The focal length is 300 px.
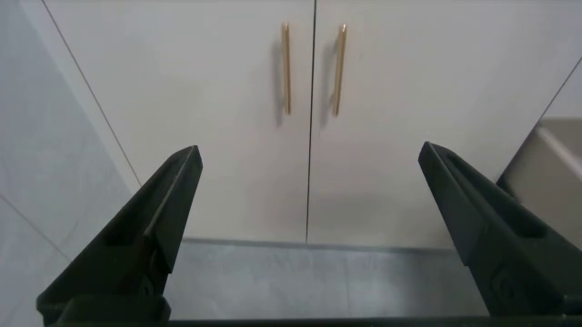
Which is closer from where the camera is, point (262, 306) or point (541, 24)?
point (541, 24)

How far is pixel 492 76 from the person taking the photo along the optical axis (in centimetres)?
45.7

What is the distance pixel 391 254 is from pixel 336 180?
16.09 inches

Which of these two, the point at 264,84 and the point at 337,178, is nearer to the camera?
the point at 264,84

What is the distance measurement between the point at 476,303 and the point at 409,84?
2.206 feet

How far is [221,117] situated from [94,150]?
271 mm

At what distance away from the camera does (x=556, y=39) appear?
416mm

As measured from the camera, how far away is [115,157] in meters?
0.62

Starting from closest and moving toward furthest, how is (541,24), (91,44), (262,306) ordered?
(541,24), (91,44), (262,306)

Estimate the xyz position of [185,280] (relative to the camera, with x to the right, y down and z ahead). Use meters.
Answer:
(-0.295, 0.319, 0.852)

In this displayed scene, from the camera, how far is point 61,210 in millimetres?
515

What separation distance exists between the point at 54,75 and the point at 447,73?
0.64m

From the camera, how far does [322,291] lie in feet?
2.70

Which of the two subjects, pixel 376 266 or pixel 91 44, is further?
pixel 376 266

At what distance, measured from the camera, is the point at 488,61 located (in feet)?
1.45

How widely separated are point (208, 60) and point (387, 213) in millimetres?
522

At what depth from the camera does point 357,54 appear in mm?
446

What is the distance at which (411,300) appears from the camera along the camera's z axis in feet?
2.62

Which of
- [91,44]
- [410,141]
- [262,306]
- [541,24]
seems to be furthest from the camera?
[262,306]

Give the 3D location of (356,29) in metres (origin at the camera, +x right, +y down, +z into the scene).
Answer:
(0.098, -0.202, 0.421)

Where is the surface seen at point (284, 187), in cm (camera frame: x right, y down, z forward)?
(-0.9, 4.0, 66.2)

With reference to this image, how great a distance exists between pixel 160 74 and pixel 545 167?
0.68 m

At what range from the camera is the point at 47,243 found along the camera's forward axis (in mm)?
493
